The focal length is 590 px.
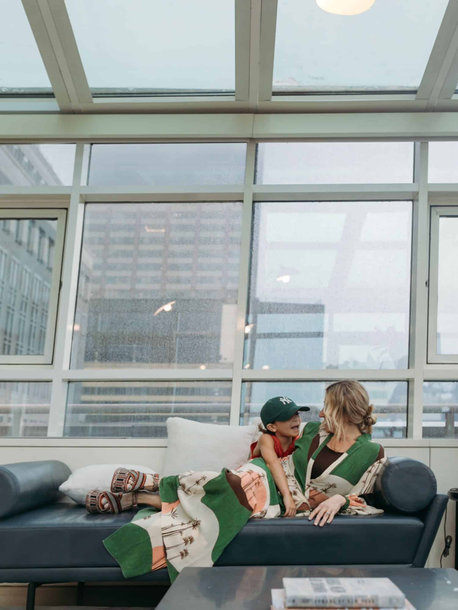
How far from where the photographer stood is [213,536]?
236cm

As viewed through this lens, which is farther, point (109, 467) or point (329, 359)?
point (329, 359)

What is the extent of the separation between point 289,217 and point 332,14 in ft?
3.99

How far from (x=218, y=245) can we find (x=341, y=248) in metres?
0.80

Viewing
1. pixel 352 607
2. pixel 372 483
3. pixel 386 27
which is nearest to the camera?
pixel 352 607

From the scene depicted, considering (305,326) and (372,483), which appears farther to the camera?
(305,326)

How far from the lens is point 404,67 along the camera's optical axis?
3.56 meters

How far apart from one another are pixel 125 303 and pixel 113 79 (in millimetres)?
1422

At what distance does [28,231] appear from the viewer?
157 inches

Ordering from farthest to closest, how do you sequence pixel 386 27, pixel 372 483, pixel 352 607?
pixel 386 27 → pixel 372 483 → pixel 352 607

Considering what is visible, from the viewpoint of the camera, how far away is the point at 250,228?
12.3 ft

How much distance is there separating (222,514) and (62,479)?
1.07 metres

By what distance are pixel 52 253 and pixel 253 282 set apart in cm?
136

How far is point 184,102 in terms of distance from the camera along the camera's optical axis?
148 inches

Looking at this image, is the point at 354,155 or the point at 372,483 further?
the point at 354,155

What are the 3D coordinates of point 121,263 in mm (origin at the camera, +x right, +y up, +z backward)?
(-705, 275, -3885)

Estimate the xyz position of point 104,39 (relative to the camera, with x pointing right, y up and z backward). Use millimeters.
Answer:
(-744, 1592, -3535)

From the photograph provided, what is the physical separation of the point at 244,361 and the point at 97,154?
1696 mm

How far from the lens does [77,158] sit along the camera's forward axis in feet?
12.7

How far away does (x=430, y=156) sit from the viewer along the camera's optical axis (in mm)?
3773

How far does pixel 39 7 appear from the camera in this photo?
3.31 meters

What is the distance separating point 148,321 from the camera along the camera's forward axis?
379 centimetres

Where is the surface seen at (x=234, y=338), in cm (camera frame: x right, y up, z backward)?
(4, -21, -371)
